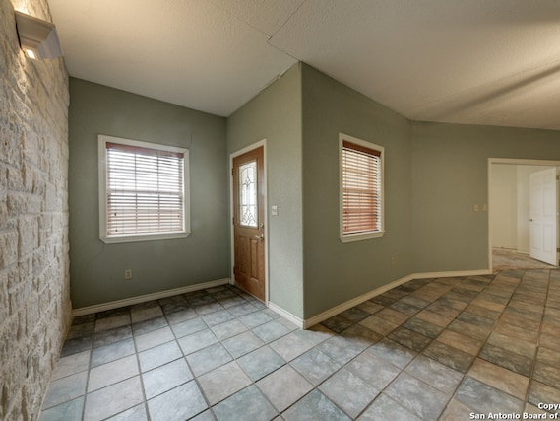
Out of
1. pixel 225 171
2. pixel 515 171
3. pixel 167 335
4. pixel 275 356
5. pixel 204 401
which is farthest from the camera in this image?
pixel 515 171

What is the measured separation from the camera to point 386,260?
3.22 meters

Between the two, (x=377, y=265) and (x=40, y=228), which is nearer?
(x=40, y=228)

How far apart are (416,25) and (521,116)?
327 centimetres

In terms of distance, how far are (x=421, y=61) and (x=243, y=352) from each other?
10.8 ft

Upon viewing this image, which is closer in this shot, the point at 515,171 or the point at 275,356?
the point at 275,356

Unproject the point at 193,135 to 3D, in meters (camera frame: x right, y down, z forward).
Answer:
(-1.30, -1.13, 3.38)

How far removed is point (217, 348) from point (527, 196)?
25.7ft

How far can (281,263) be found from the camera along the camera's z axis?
2.54m

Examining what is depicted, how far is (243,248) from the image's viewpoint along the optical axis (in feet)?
10.9

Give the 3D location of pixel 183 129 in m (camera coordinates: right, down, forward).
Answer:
(-1.41, -1.19, 3.30)

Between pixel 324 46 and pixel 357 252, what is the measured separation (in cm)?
229

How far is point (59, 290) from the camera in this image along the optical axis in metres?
2.01

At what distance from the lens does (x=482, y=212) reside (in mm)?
3850

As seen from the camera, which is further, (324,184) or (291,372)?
(324,184)

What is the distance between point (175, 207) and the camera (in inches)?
130

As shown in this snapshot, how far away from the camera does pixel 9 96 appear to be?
1.09 meters

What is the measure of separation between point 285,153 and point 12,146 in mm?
1937

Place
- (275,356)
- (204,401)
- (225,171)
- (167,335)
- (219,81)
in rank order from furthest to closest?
(225,171), (219,81), (167,335), (275,356), (204,401)

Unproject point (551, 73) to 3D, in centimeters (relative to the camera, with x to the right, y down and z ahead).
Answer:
(303, -153, 233)

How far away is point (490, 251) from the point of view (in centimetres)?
389

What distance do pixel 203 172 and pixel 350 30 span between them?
2.59 m

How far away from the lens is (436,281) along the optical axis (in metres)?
3.56
